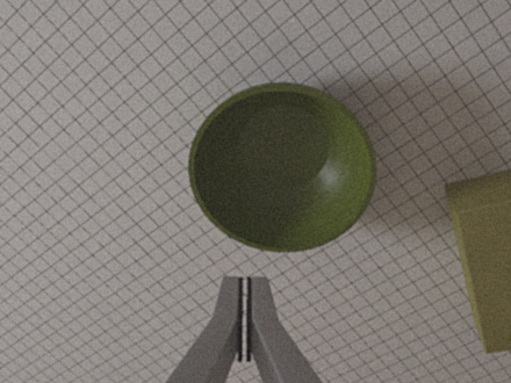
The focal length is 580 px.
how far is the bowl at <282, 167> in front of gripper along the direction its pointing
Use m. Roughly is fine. Estimated 0.16 m.
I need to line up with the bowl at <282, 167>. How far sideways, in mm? Maybe 21 mm to the right.
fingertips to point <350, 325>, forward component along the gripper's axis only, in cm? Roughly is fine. About 18 cm, forward only.
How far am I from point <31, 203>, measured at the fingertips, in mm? roughly 236 mm
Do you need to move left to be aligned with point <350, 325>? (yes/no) No.
